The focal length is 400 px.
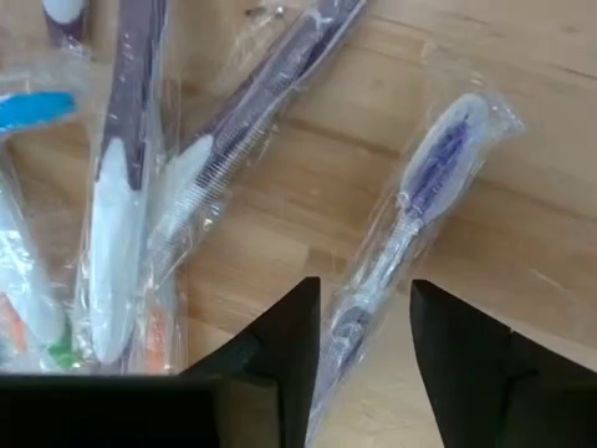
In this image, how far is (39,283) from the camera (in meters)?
0.13

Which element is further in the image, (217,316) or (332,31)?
(217,316)

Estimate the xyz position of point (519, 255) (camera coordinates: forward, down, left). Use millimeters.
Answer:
(103, 8, -59)

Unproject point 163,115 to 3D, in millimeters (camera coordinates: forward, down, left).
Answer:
(108, -28, 35)

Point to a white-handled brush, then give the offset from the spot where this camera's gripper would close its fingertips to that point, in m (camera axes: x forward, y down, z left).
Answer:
(117, 237), offset (-0.002, -0.016, 0.065)

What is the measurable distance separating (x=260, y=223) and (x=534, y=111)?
0.08 meters

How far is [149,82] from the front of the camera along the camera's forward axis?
10.2cm

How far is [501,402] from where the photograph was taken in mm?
58

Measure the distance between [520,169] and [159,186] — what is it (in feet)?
0.30

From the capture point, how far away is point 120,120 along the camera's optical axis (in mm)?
102

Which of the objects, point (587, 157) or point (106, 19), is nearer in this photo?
point (587, 157)

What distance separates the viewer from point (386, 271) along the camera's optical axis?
0.12 m

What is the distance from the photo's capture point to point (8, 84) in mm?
104

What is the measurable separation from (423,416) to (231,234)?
87 millimetres

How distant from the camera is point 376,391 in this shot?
5.21 inches

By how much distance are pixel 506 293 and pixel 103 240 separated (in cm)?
10.8

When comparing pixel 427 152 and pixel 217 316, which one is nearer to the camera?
pixel 427 152

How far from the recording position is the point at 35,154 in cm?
14.1
